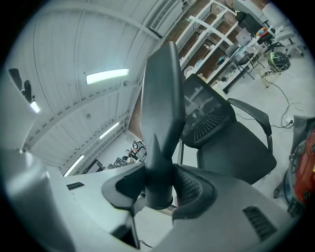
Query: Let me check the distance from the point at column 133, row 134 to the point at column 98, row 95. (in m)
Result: 4.362 m.
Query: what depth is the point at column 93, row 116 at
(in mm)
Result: 2262 mm.
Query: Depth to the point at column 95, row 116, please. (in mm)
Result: 2352 mm.
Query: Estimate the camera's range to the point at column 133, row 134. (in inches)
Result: 231.2 in.
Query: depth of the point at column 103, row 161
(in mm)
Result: 3908 mm.
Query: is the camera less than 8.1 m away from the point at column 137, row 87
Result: Yes.
